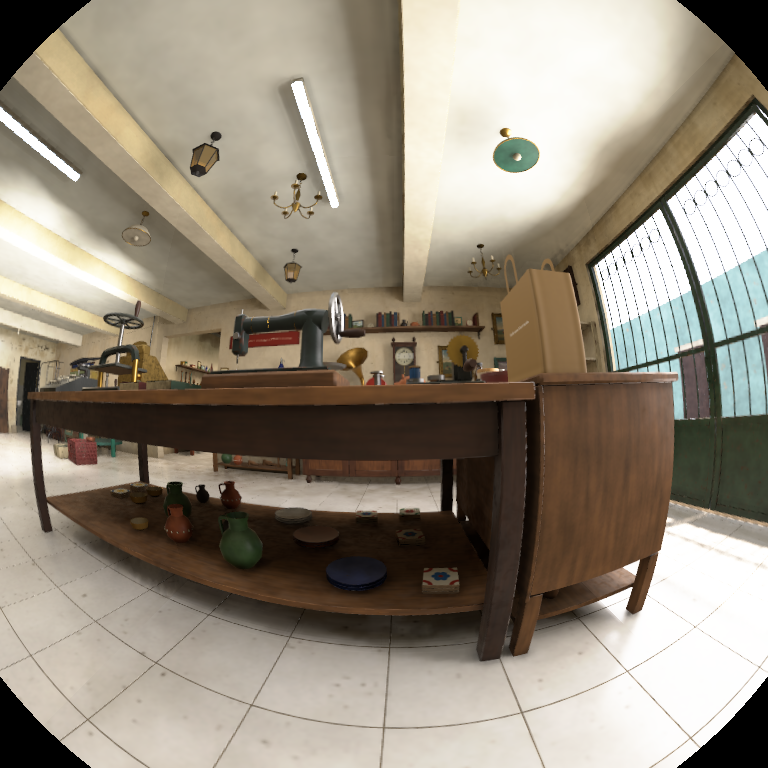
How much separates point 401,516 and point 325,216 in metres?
2.456

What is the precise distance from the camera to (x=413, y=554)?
3.295ft

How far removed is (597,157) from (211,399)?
2.709m

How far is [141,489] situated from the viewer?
1.434m

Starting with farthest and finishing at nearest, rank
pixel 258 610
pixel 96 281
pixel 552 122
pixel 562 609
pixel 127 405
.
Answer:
pixel 96 281
pixel 552 122
pixel 258 610
pixel 127 405
pixel 562 609

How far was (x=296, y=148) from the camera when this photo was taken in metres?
1.469

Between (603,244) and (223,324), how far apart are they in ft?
16.336

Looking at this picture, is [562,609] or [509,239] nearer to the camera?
[562,609]

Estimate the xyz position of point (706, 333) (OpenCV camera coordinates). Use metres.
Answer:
(2.074, -0.325, 1.011)

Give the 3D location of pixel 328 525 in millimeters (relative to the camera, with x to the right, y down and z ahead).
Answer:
(-280, 714, 1333)

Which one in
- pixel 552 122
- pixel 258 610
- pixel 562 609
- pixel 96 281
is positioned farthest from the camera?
pixel 96 281

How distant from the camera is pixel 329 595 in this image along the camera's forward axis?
0.706 meters

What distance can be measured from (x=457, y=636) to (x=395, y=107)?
2.542m

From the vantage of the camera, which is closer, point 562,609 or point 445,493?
point 562,609

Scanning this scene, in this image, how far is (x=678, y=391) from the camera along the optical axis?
5.842 m

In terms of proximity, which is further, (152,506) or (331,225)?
(331,225)

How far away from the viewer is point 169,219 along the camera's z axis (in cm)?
163.4

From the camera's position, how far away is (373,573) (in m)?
0.811

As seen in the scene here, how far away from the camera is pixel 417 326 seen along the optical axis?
3.555 m

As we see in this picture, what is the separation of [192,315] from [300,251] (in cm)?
256.1

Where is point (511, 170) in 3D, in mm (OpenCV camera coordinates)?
(816, -1366, 1384)

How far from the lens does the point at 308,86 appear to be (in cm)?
97.9

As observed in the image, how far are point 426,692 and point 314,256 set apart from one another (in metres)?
3.496
